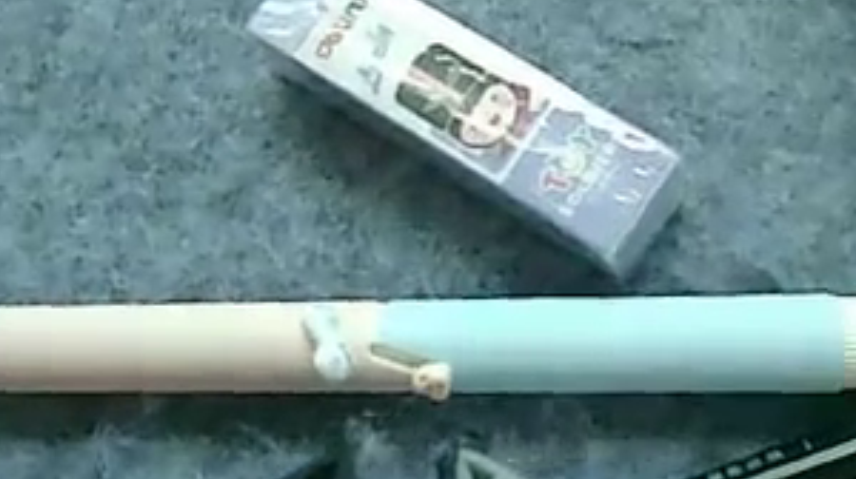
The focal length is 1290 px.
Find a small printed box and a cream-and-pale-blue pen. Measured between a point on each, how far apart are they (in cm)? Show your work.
Small printed box: pixel (380, 52), depth ≈ 17.9 cm
Cream-and-pale-blue pen: pixel (743, 343), depth ≈ 16.4 cm
Gap across the image ≈ 6.1 cm
Depth gap = 17.9 - 16.4 = 1.5 cm
Total distance = √(gap across the image² + depth gap²) = √(6.1² + 1.5²) = 6.3 cm
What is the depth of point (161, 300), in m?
0.193
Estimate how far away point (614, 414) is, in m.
0.174
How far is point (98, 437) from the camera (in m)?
0.190
